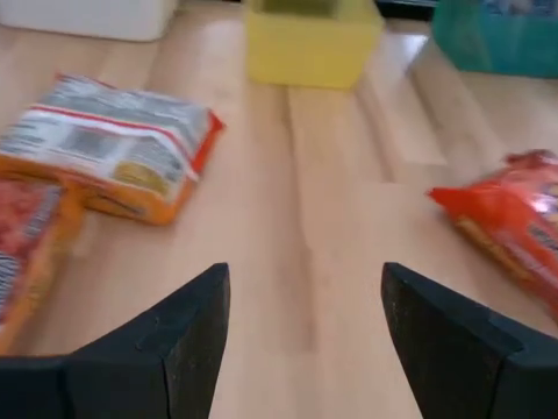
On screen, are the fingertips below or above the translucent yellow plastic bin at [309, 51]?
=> The fingertips appear below the translucent yellow plastic bin at [309, 51] in the image.
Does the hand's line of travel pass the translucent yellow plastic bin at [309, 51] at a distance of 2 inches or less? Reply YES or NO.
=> NO
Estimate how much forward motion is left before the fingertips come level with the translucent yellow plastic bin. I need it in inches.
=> 11.3 inches from the fingertips.
